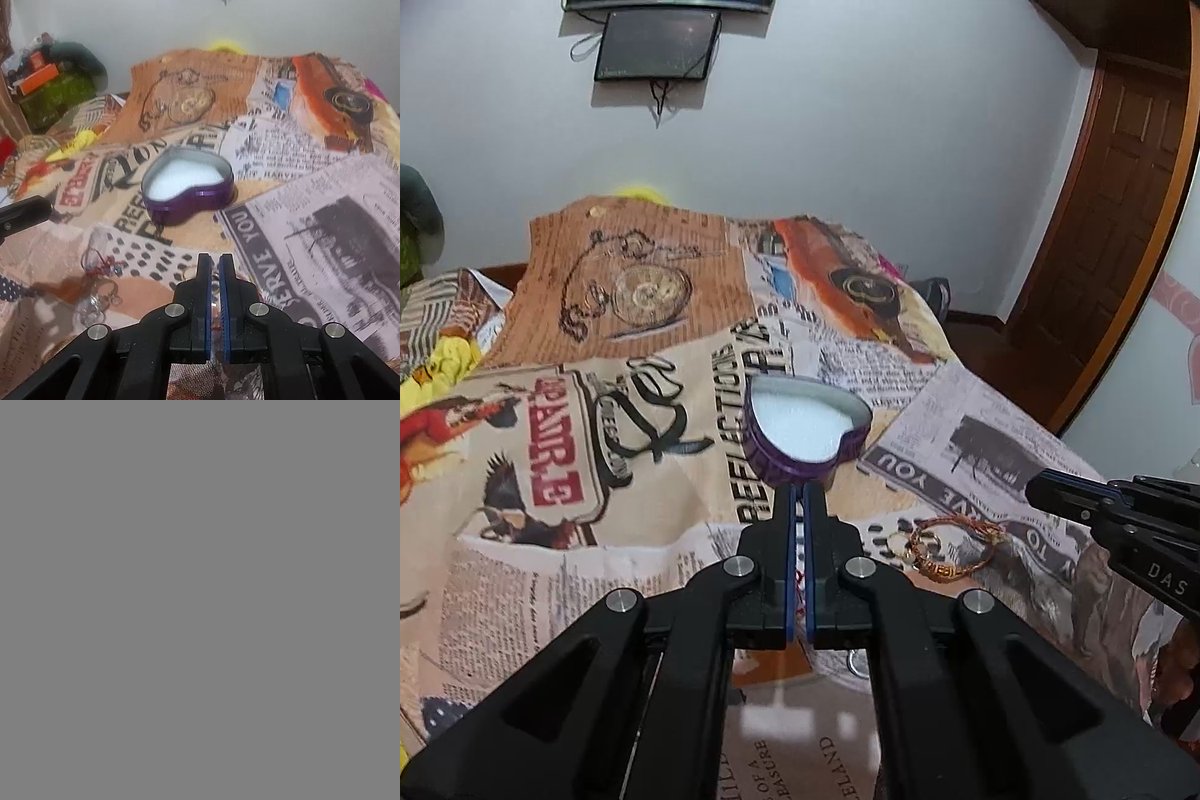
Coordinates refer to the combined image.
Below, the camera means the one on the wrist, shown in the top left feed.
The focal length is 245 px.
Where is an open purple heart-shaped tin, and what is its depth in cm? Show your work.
Location: (188, 187)
Edges: (141, 197), (231, 165)
Apparent size = √((231 − 141)² + (197 − 165)²) = 96 px
True size ≈ 10.0 cm
Distance from the camera = focal length × true size / apparent size = 245 × 10.0 / 96 = 25.5 cm
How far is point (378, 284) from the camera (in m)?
0.16
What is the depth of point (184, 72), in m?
0.63
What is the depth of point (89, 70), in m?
1.41
